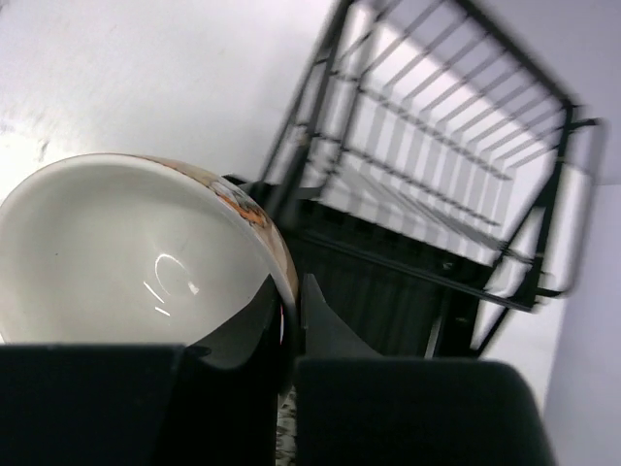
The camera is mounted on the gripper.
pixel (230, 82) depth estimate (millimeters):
354
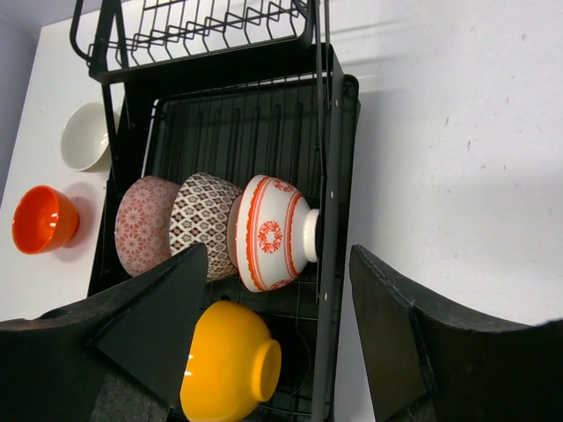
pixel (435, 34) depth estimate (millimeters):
415
